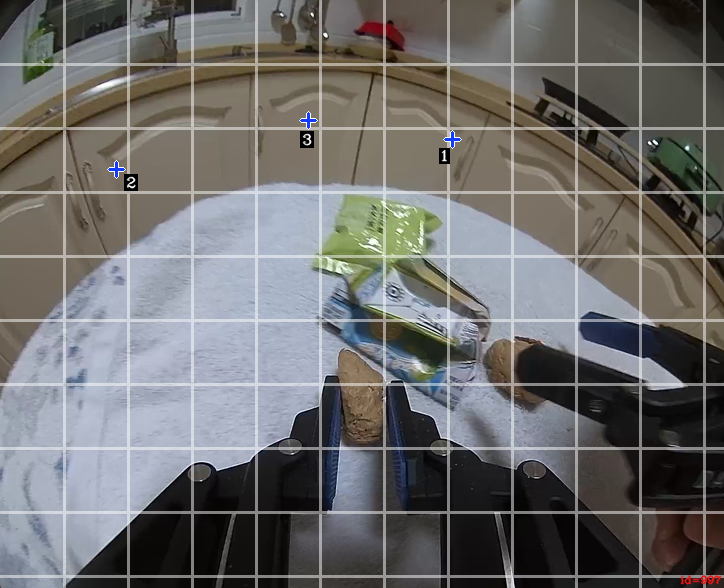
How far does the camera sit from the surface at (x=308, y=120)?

65.7 centimeters

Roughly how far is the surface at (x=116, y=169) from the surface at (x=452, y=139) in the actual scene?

72.5 centimeters

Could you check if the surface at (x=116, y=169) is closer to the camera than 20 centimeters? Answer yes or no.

no

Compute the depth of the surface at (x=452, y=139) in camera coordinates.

70.0 centimeters

